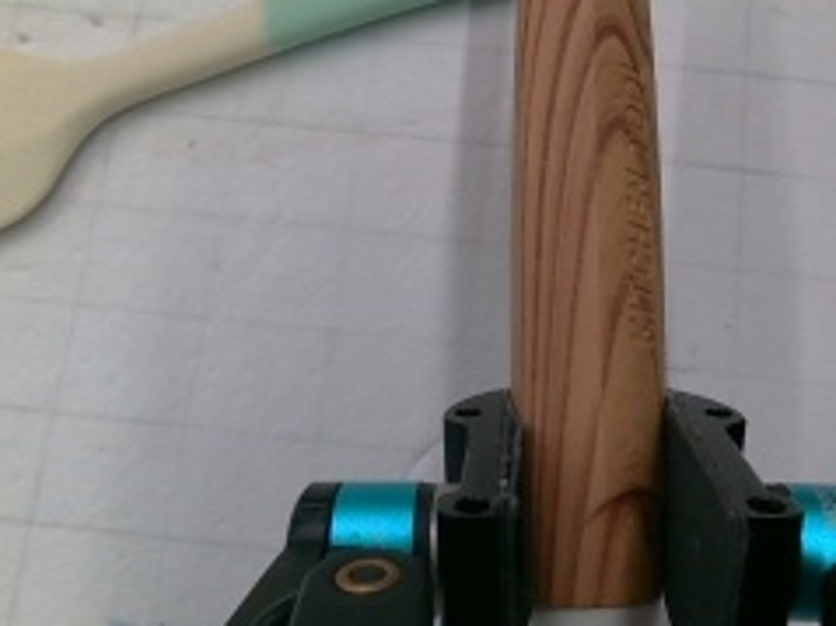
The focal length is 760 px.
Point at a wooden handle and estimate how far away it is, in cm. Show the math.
Pixel: (589, 253)
Edge pixels: (515, 304), (659, 304)
Apparent size = 659 - 515 = 144 px
Physical size ≈ 1.8 cm
Distance from the camera = focal length * physical size / apparent size = 760 * 1.8 / 144 = 9.5 cm
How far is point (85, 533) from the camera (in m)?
0.13
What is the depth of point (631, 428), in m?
0.09
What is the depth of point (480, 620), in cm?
7.6
